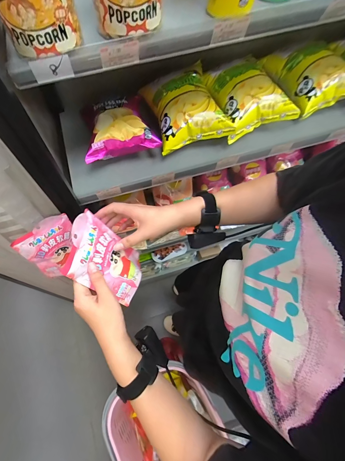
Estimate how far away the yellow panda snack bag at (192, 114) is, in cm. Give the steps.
Edges: (169, 73), (198, 141)
Actual size ≈ 17.0 cm
Size in the image = √((198 − 169)² + (141 − 73)²) = 74 px
Focal length ≈ 230 px
Distance from the camera = focal length × actual size ÷ size in the image = 230 × 17.0 ÷ 74 = 52.8 cm
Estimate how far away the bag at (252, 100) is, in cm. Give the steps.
Edges: (227, 139), (300, 112)
Actual size ≈ 18.5 cm
Size in the image = √((300 − 227)² + (139 − 112)²) = 78 px
Distance from the camera = focal length × actual size ÷ size in the image = 230 × 18.5 ÷ 78 = 54.6 cm
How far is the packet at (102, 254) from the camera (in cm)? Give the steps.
Edges: (71, 239), (141, 275)
Actual size ≈ 14.4 cm
Size in the image = √((141 − 71)² + (275 − 239)²) = 79 px
Distance from the camera = focal length × actual size ÷ size in the image = 230 × 14.4 ÷ 79 = 41.9 cm
